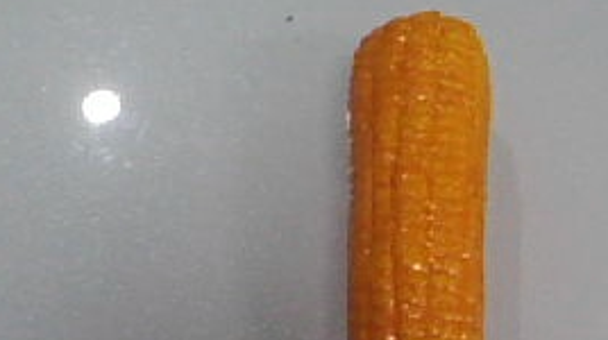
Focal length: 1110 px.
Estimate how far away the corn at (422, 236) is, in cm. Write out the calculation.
Actual size ≈ 3.7 cm
Endpoints: (350, 235), (482, 237)
Apparent size = √((482 − 350)² + (237 − 235)²) = 132 px
Distance = focal length × actual size / apparent size = 1110 × 3.7 / 132 = 31.1 cm
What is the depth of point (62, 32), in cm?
38.9
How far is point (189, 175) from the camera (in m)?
0.364
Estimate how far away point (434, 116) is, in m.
0.323
